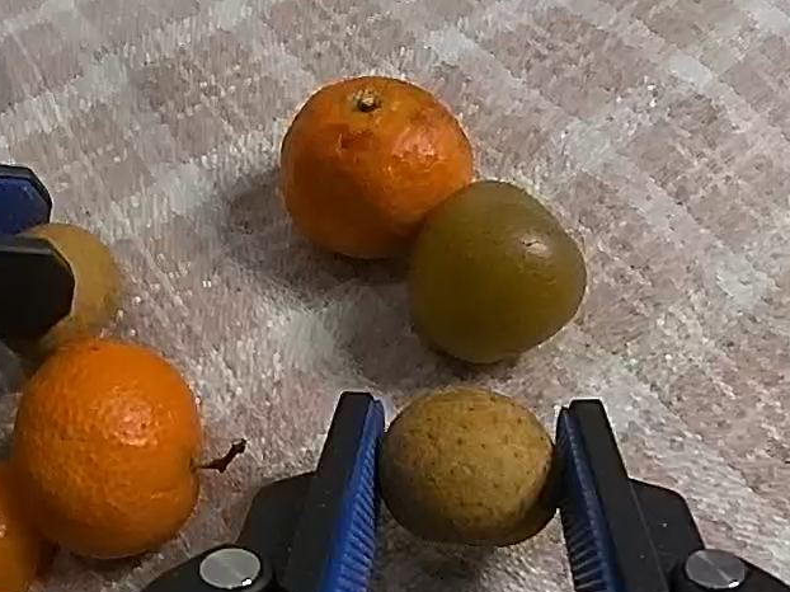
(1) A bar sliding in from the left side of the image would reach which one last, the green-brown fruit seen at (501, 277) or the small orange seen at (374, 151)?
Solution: the green-brown fruit
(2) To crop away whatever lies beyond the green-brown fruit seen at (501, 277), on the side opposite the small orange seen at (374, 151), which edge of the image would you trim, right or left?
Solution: right
